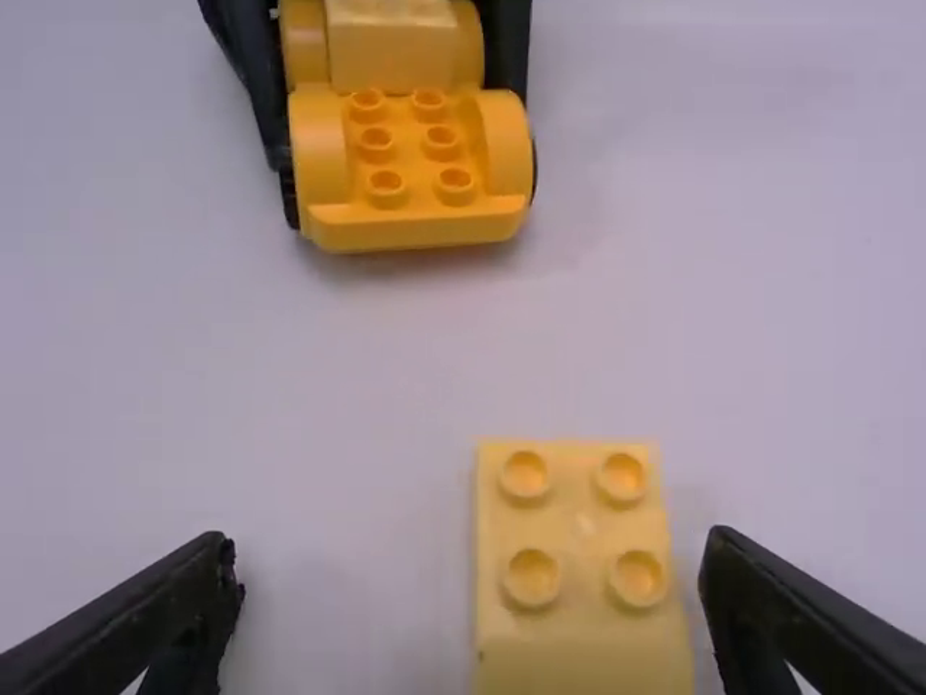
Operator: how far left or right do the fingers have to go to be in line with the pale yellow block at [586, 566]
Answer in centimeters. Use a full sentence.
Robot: To line the gripper up with the pale yellow block at [586, 566], it needs to move 1.9cm right.
